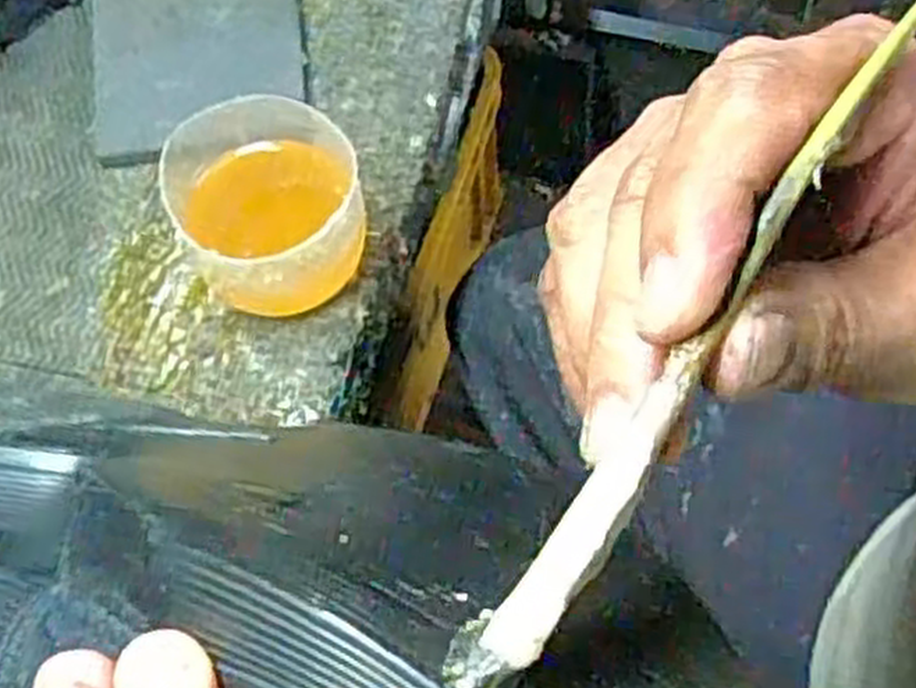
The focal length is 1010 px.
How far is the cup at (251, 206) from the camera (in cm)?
51.9
